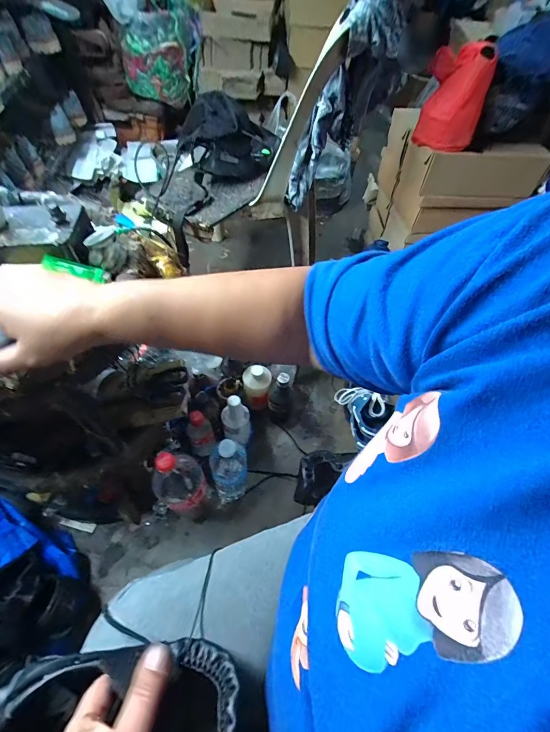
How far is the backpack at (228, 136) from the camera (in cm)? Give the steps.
Endpoints: (186, 114), (268, 169)
True span: about 25.3 cm
Apparent span = sqrt((268 - 186)^2 + (169 - 114)^2) = 99 px
Focal length: about 340 px
Distance from the camera = focal length * true span / apparent span = 340 * 25.3 / 99 = 86.9 cm
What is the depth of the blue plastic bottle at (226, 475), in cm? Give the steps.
Endpoints: (224, 439), (236, 500)
True span: about 13.7 cm
Apparent span = sqrt((236 - 224)^2 + (500 - 439)^2) = 62 px
Distance from the camera = focal length * true span / apparent span = 340 * 13.7 / 62 = 75.1 cm
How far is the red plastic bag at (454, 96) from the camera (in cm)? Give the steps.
Endpoints: (472, 41), (441, 151)
True span: about 27.4 cm
Apparent span = sqrt((472 - 441)^2 + (151 - 41)^2) = 114 px
Distance from the camera = focal length * true span / apparent span = 340 * 27.4 / 114 = 81.7 cm
